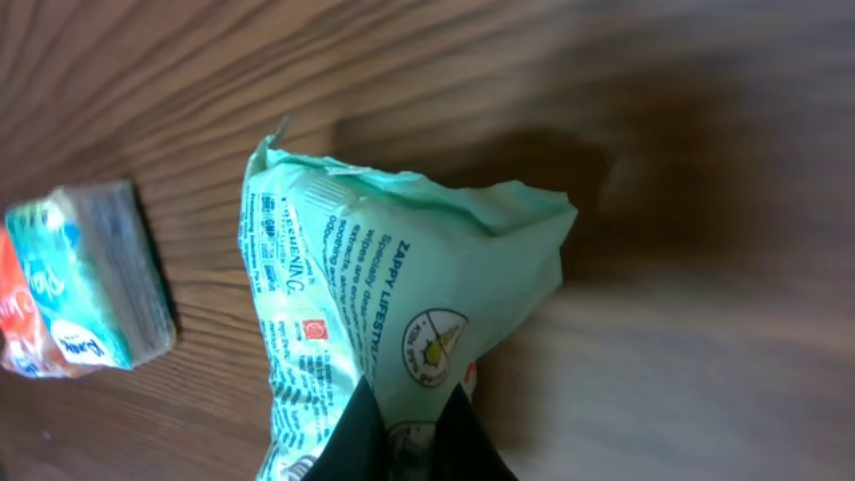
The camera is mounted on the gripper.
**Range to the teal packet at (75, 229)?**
Roughly 160 mm

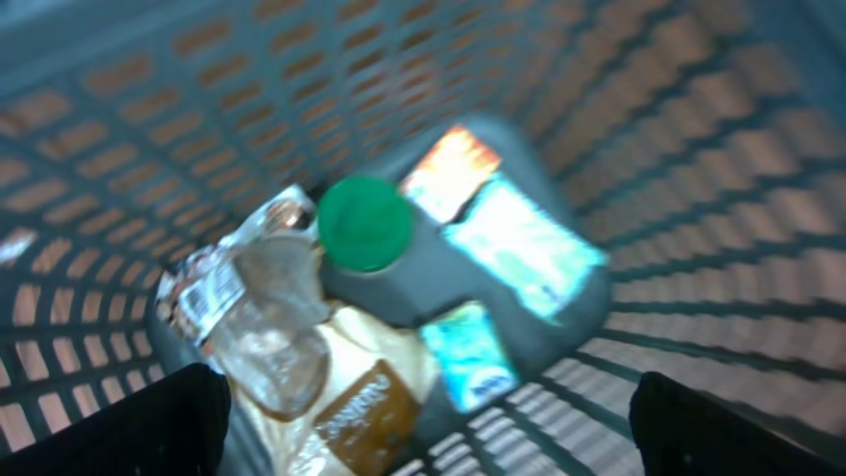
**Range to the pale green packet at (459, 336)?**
Roughly 337 mm

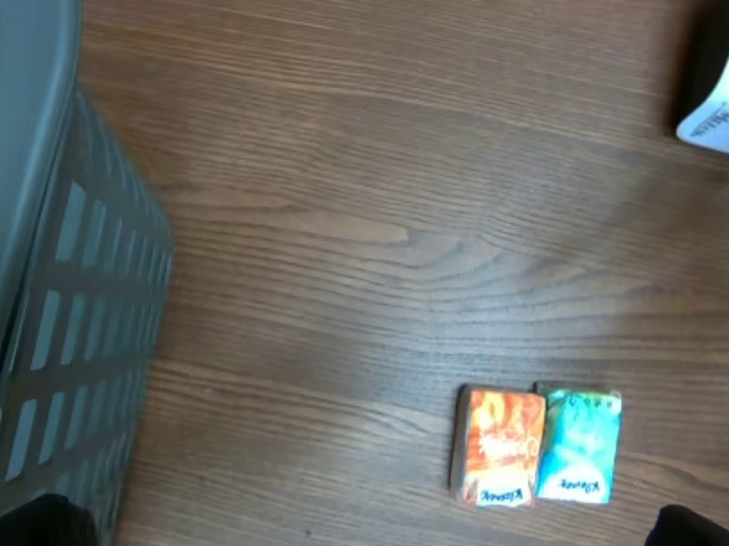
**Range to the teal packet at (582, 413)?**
Roughly 377 mm

